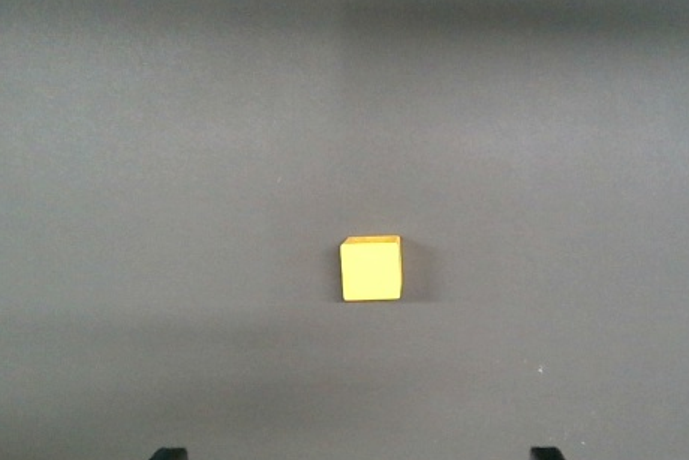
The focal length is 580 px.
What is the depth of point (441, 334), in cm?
56.0
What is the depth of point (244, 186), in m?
0.55
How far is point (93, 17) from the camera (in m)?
0.53
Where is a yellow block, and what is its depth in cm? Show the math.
Pixel: (370, 256)
Opposite edges: (370, 237), (372, 300)
Size in the image = √((372 − 370)² + (300 − 237)²) = 63 px
Physical size ≈ 5.5 cm
Depth = focal length × physical size / size in the image = 580 × 5.5 / 63 = 50.6 cm
